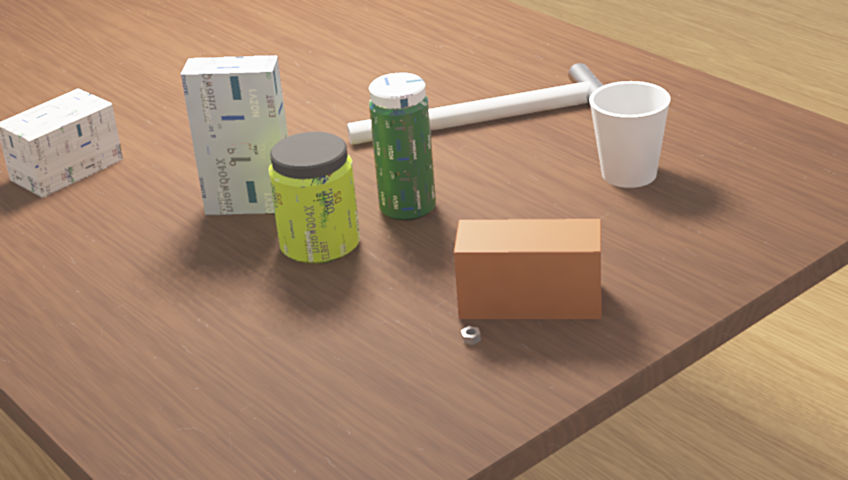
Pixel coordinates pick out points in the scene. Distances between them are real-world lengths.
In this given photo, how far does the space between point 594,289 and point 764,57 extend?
2121 mm

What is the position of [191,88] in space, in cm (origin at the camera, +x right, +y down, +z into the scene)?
(-24.0, -15.7, 146.9)

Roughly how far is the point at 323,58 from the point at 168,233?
453mm

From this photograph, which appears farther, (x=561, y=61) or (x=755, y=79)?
(x=755, y=79)

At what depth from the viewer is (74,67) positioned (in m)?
1.92

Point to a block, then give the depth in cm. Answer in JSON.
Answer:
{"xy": [528, 269], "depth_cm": 130.8}

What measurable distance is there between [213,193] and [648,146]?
0.47 meters

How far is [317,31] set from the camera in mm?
1963

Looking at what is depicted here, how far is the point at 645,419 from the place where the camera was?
2.20 metres

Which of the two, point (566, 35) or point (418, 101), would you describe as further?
point (566, 35)

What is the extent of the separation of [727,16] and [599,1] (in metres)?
0.33

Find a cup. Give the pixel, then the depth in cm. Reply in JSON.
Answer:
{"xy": [629, 134], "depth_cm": 149.1}

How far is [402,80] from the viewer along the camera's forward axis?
1460 millimetres

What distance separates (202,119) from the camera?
1.49m

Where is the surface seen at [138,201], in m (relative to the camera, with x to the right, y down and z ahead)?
(-0.319, -0.043, 1.586)

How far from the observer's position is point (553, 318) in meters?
1.33

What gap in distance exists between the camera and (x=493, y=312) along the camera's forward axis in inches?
52.66

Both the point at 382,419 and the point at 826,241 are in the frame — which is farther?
the point at 826,241

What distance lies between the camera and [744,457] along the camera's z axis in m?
2.11
